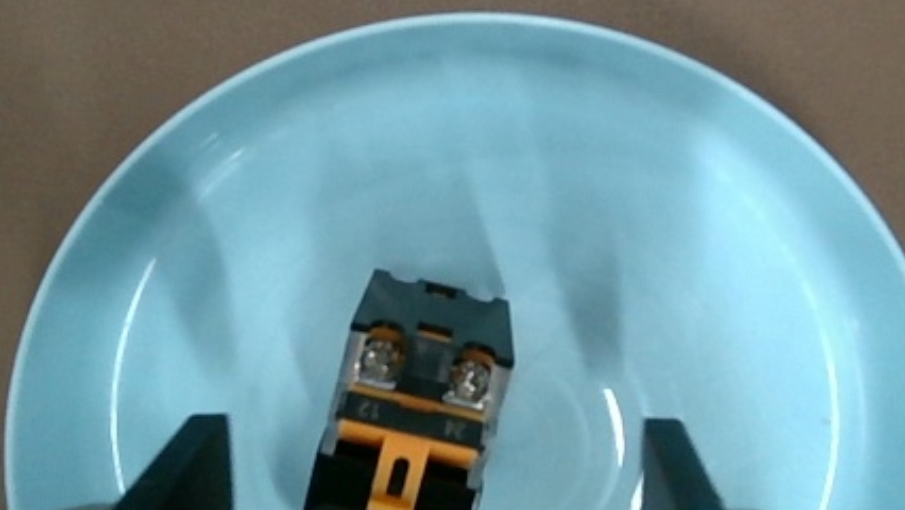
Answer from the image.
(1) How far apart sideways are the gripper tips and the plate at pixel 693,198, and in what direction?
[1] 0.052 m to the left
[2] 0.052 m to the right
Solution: 2
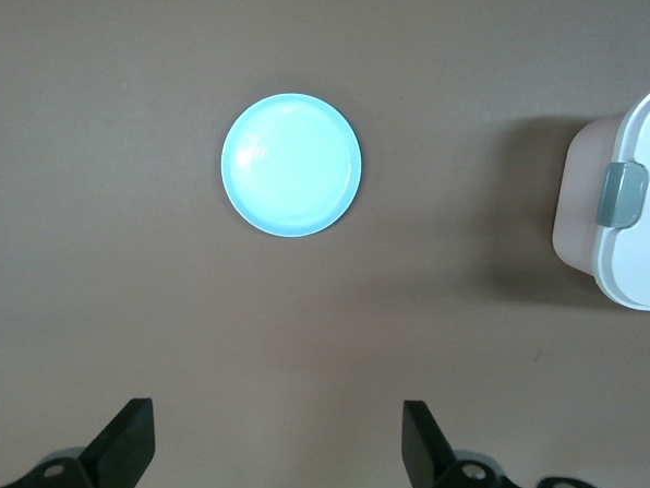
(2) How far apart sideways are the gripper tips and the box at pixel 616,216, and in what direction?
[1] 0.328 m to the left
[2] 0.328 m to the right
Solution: 2
